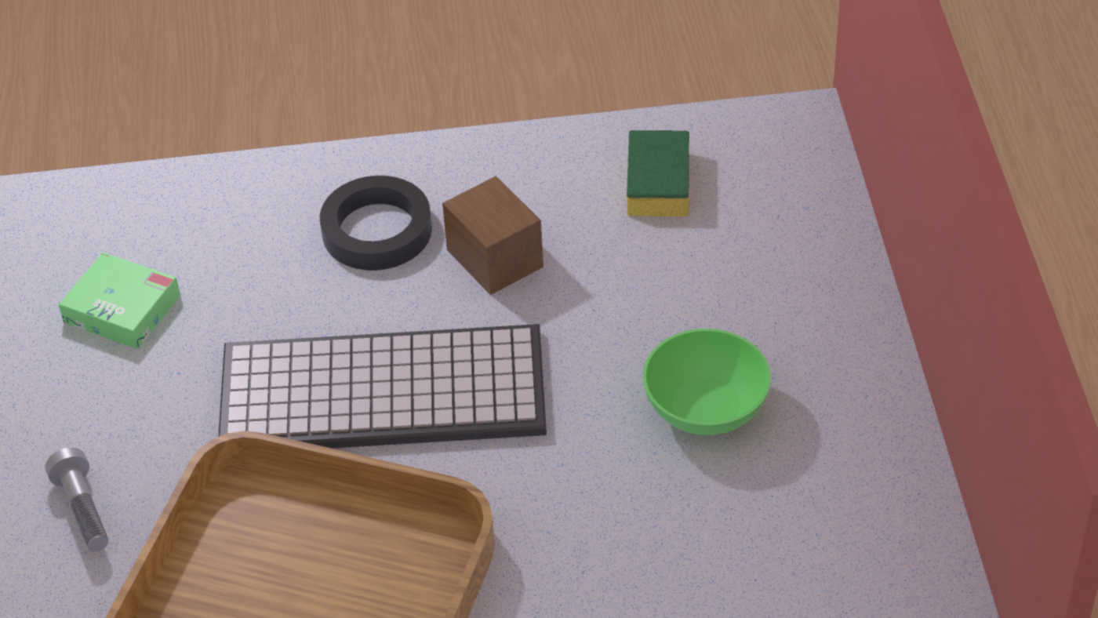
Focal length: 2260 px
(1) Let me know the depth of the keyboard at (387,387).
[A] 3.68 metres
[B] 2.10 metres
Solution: B
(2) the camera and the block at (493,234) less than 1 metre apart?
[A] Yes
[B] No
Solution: B
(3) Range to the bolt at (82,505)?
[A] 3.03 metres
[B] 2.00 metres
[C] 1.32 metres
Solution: B
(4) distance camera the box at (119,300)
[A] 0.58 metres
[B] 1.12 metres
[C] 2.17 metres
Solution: C
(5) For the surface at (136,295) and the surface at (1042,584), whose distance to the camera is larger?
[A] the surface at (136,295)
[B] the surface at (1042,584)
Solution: A
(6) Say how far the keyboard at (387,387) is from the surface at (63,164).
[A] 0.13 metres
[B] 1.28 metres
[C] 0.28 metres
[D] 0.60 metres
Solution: B
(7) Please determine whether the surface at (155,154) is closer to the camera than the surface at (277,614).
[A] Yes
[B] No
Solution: B
